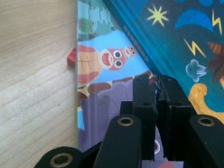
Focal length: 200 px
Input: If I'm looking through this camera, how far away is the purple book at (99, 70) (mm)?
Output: 126 mm.
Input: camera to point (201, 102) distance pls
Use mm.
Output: 126 mm.
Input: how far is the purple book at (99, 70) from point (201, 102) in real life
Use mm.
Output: 71 mm.
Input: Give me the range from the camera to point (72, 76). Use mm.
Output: 142 mm.
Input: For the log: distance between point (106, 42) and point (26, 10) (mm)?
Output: 65 mm.
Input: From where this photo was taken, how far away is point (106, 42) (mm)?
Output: 132 mm.
